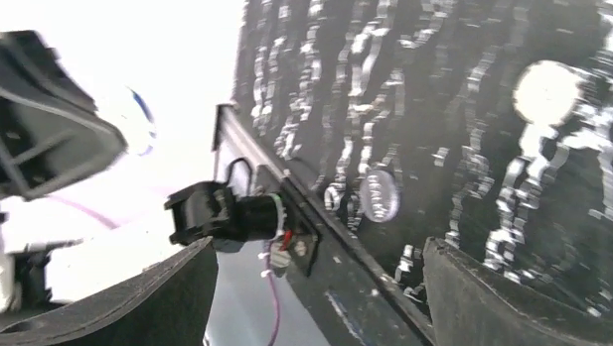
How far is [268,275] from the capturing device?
65.4 centimetres

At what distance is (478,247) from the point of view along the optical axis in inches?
12.26

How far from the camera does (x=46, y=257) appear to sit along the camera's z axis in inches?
22.16

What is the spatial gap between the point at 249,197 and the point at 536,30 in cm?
40.4

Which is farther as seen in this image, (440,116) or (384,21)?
(384,21)

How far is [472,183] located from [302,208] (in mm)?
278

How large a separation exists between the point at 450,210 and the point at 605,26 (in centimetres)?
16.0

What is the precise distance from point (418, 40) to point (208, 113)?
1.792ft

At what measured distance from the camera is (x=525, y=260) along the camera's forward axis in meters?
0.28

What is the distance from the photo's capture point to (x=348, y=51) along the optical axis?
17.94 inches

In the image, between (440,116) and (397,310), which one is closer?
(440,116)

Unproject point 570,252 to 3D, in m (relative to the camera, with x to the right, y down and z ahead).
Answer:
(0.160, 0.048, 0.251)

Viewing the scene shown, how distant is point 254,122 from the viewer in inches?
27.29

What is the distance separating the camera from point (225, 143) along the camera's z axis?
0.83 m

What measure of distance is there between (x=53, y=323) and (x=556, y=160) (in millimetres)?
272

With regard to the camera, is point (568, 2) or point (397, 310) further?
point (397, 310)

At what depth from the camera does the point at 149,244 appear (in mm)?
531

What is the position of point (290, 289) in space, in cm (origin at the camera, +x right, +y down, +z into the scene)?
(-2.2, 16.4, 59.9)

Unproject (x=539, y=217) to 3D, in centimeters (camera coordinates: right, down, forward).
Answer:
(15.0, 2.9, 26.8)

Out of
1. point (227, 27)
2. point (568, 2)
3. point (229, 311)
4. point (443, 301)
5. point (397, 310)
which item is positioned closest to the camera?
point (443, 301)

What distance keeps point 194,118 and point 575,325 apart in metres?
0.81

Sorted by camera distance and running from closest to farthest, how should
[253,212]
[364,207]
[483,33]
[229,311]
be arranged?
[483,33], [364,207], [253,212], [229,311]

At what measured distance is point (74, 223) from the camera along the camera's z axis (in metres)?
0.81
